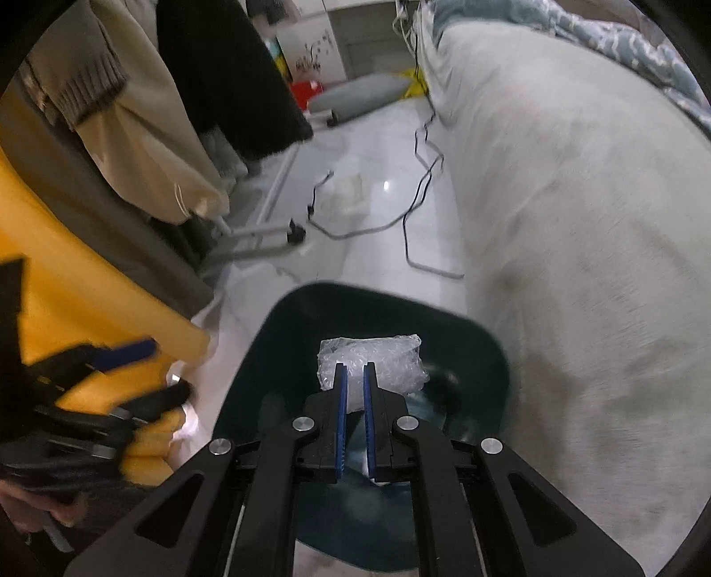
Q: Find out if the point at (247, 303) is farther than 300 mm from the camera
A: Yep
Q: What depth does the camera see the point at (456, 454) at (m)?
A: 0.067 m
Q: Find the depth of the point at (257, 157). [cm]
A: 42.1 cm
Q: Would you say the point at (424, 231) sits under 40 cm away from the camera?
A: Nope
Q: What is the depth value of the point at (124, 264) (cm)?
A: 40.6 cm
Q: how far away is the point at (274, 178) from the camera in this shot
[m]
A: 0.852 m
